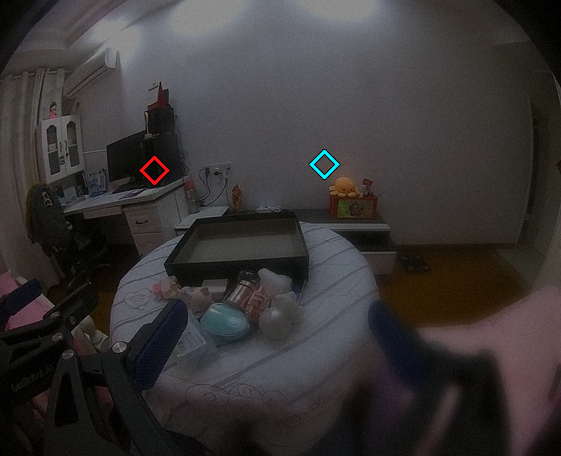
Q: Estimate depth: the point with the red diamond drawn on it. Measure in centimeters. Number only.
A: 128
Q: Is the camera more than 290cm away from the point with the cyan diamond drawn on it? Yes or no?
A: No
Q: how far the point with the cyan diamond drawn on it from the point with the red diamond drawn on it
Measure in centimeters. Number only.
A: 123
